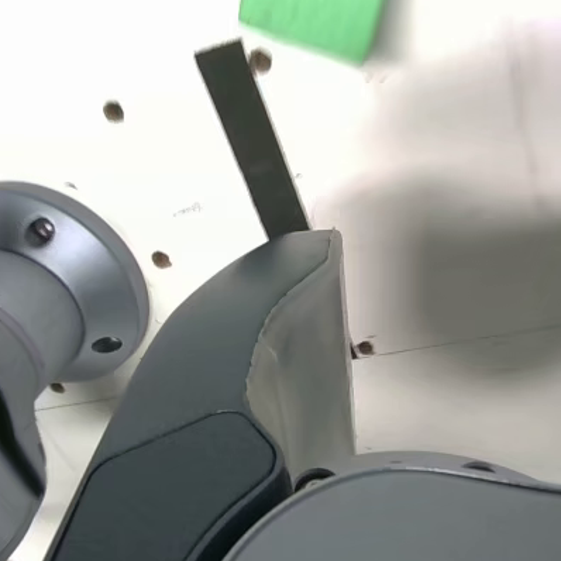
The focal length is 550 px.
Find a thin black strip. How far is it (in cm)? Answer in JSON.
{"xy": [224, 71], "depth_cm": 20.6}
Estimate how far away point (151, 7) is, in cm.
19.7
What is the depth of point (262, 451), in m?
0.068
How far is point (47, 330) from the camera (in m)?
0.227
